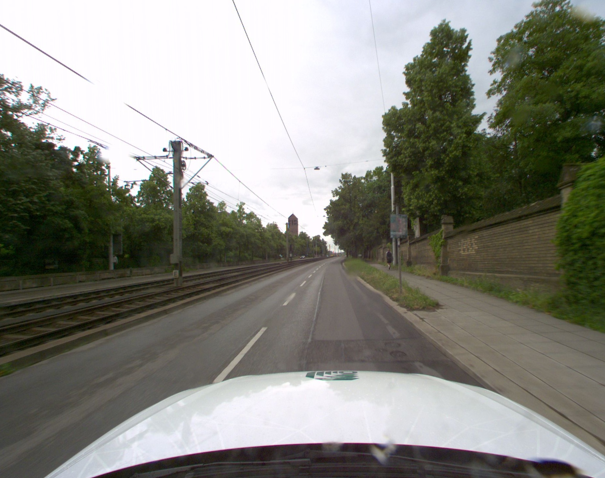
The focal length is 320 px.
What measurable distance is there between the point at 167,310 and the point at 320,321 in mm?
4606

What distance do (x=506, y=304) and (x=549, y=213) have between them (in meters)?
2.37

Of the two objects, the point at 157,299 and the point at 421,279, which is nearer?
the point at 157,299

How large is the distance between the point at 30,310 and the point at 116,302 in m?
2.31

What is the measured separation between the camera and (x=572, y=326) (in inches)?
202

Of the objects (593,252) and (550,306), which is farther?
(550,306)

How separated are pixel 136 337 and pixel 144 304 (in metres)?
5.70

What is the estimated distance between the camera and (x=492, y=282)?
31.4 feet

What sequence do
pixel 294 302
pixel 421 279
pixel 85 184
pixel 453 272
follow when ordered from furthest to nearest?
1. pixel 85 184
2. pixel 421 279
3. pixel 453 272
4. pixel 294 302

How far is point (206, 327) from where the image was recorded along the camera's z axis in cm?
721

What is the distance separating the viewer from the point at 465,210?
18817 millimetres

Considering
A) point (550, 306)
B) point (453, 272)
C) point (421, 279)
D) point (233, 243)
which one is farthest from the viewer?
point (233, 243)

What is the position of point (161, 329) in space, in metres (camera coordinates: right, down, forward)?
(-3.11, 2.01, 7.26)

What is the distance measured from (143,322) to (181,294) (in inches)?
271

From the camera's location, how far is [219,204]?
59856mm

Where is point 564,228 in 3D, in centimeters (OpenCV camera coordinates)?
(524, -20, 589)

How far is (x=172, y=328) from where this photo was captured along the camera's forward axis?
24.1ft

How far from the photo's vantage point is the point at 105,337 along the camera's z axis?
6581 mm

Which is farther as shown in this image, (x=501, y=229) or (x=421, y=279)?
(x=421, y=279)

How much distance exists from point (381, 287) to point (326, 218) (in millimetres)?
48374

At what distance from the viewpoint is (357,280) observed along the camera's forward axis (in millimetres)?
18563

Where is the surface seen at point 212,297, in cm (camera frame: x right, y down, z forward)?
(-341, 225, 1237)

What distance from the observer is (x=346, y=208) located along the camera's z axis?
5518cm
